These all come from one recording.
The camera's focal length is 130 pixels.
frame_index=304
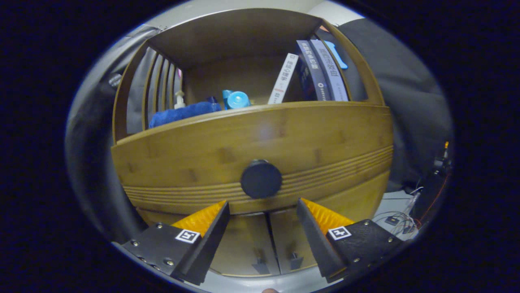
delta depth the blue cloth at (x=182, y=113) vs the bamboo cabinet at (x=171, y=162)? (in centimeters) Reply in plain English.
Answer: The depth of the blue cloth at (x=182, y=113) exceeds that of the bamboo cabinet at (x=171, y=162) by 8.7 centimeters.
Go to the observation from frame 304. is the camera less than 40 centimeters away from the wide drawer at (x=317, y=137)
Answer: Yes
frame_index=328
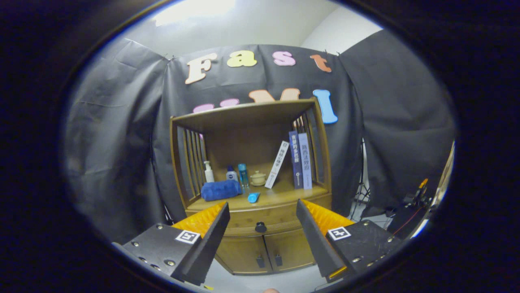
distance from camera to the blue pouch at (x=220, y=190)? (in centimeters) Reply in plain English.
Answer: The depth of the blue pouch at (x=220, y=190) is 50.1 centimeters.
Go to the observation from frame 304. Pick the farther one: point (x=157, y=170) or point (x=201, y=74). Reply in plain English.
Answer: Between point (x=157, y=170) and point (x=201, y=74), the more distant from the lens is point (x=201, y=74).
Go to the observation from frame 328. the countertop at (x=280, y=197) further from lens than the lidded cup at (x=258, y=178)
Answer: No
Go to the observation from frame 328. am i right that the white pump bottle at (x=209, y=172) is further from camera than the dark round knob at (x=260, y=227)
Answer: Yes
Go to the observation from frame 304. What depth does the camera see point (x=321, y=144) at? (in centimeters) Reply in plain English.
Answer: The camera sees point (x=321, y=144) at a depth of 16.1 centimeters.
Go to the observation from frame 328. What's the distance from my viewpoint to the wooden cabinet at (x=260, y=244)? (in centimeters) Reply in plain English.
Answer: The camera depth at the wooden cabinet at (x=260, y=244) is 40.5 centimeters.
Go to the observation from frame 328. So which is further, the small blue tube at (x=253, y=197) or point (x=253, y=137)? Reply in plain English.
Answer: Of the small blue tube at (x=253, y=197) and point (x=253, y=137), the one farther from the camera is point (x=253, y=137).
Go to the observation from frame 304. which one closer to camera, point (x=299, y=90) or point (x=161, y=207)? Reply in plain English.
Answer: Of point (x=299, y=90) and point (x=161, y=207), the camera is closer to point (x=161, y=207).
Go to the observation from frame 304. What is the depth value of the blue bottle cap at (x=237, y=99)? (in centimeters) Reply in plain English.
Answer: Looking through the camera, the blue bottle cap at (x=237, y=99) is about 17.6 centimeters away.
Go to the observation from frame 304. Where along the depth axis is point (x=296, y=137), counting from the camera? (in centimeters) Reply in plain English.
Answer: Seen from the camera, point (x=296, y=137) lies at a depth of 15.7 centimeters.
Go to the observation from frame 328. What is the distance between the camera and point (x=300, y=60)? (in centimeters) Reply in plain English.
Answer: By my estimate, point (x=300, y=60) is 89.7 centimeters from the camera.
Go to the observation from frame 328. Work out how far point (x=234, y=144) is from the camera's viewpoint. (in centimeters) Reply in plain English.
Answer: Measured from the camera, point (x=234, y=144) is 76.0 centimeters away.
